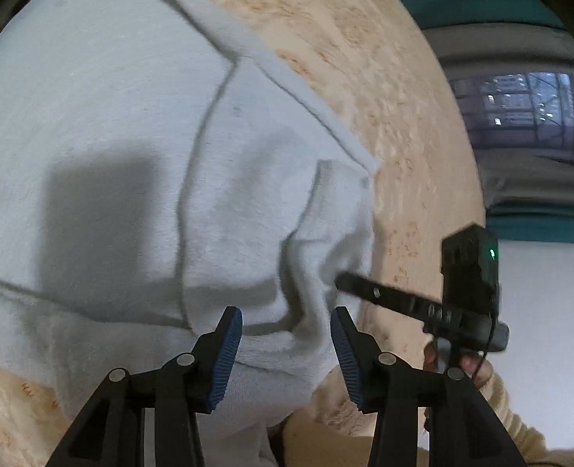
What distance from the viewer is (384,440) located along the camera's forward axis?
1.82 inches

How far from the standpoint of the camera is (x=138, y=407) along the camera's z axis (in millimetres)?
64

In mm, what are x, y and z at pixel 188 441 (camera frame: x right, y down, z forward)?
(-22, 45, 50)

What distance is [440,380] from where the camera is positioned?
64 mm

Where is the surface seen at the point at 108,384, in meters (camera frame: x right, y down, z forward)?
(-0.054, 0.044, 0.066)

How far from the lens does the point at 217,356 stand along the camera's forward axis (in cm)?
8.3

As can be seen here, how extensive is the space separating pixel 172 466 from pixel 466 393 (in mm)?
72

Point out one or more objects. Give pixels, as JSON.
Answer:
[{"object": "pale blue-grey fuzzy knit sweater", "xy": [110, 146]}]

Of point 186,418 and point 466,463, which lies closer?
point 466,463

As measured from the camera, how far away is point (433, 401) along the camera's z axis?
0.198 ft

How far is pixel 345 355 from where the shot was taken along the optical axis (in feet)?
0.28

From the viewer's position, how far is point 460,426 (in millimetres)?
46

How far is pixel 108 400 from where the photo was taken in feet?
0.20

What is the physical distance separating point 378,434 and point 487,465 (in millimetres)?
26
